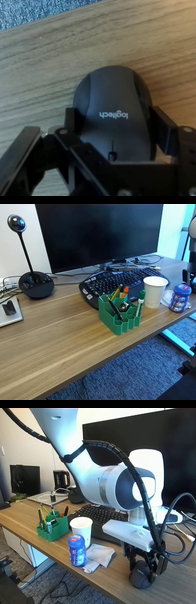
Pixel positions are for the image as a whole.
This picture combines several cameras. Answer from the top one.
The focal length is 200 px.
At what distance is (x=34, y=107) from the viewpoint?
0.608 feet

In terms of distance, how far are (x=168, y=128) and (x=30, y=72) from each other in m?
0.122

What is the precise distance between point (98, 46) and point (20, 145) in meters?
0.103

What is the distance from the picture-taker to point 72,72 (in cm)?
17.5

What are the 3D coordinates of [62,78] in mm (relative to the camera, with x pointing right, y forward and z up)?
(-32, 177, 18)

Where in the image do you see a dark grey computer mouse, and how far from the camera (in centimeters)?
(114, 92), 14.4 centimeters

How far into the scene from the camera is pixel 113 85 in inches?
5.78

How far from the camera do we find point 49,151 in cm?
11.1

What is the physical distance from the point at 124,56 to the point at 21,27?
92 millimetres

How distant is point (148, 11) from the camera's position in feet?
0.526

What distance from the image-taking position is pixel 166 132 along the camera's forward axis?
140mm

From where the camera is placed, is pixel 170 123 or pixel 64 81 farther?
pixel 64 81

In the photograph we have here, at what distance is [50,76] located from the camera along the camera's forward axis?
17.7 centimetres

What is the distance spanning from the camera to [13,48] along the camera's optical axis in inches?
6.72

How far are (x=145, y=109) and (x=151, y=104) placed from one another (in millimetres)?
26

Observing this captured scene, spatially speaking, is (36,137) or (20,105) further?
(20,105)

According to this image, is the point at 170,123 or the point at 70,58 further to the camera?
the point at 70,58

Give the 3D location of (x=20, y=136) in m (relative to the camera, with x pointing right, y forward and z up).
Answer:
(-0.045, 0.113, -0.022)
